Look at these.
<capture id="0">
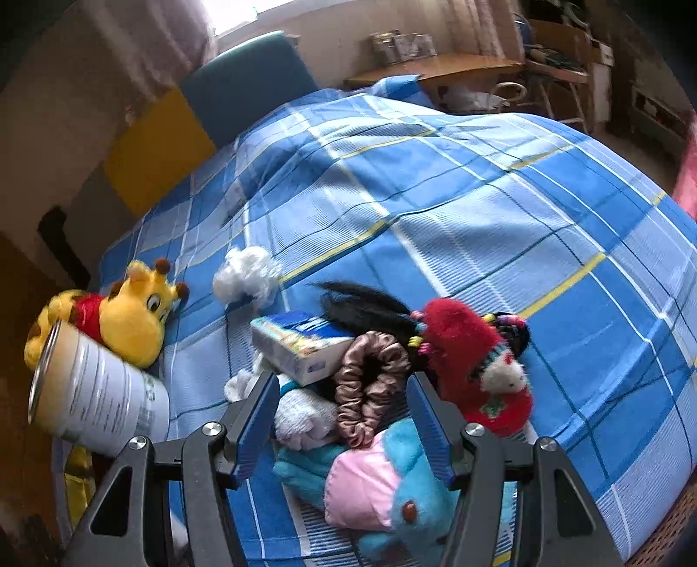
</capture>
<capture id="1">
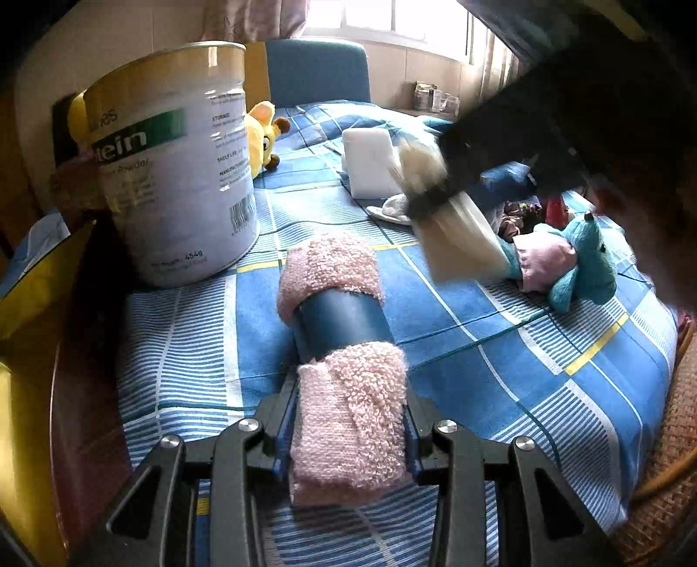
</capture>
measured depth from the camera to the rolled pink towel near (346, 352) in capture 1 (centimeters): 9.9
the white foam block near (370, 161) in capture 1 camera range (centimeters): 27.1
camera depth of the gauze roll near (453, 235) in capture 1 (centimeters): 12.2
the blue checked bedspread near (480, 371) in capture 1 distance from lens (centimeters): 12.9
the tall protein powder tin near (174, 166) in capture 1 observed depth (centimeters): 11.9
